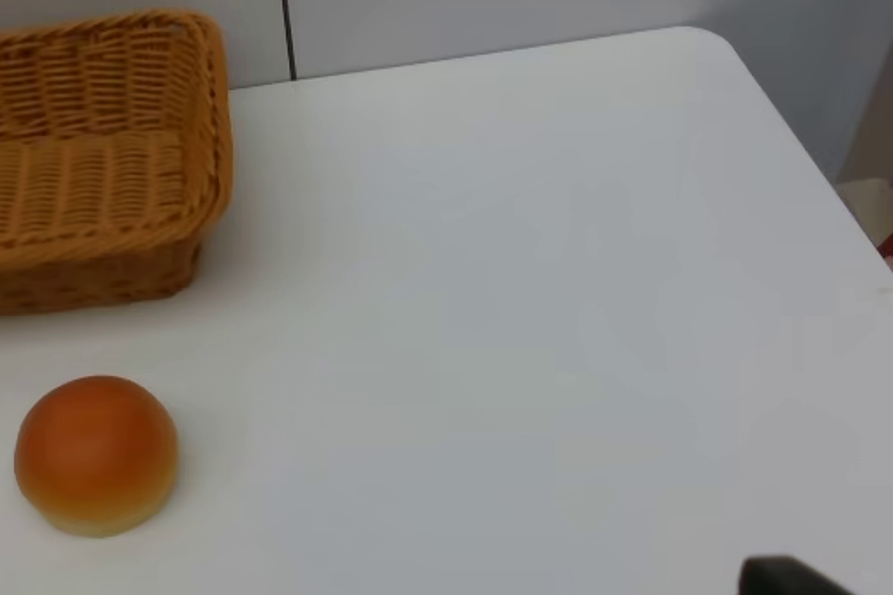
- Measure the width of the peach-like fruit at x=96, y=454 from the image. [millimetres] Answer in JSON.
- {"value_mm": 66}
